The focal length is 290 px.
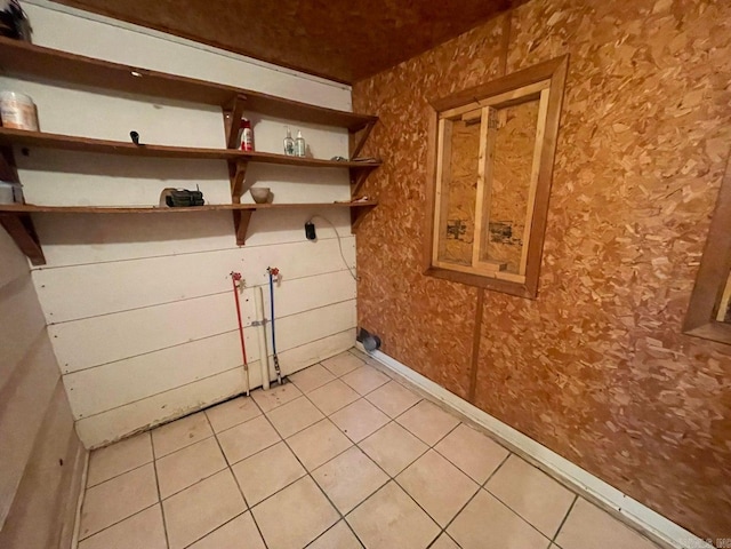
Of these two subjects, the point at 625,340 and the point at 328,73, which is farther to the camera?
the point at 328,73

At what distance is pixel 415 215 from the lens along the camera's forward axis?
199cm

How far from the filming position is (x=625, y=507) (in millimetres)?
1295

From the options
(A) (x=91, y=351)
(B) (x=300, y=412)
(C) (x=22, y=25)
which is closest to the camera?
(C) (x=22, y=25)

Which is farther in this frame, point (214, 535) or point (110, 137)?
point (110, 137)

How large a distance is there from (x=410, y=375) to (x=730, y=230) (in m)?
1.83

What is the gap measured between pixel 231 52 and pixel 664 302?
2518 millimetres

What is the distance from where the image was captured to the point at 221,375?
2.02 metres

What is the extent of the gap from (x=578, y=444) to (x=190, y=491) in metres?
1.94

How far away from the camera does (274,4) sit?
1.33m

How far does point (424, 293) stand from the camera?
2035mm

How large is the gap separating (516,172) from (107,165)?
213 cm

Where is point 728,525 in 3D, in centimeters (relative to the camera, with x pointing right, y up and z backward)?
(136, -94, -107)

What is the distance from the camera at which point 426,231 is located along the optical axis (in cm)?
191

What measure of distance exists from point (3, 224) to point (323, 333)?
1915mm

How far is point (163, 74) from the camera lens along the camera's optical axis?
4.30ft

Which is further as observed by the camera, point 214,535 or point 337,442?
point 337,442

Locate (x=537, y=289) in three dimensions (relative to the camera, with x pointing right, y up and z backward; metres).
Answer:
(0.87, -0.08, -1.45)

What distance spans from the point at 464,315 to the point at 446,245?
1.57 feet

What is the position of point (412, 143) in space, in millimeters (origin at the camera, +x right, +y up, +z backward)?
(314, 866, -1894)

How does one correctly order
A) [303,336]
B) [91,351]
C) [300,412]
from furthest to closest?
[303,336], [300,412], [91,351]

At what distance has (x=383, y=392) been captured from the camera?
214 cm

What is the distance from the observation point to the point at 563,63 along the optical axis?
1.21 metres
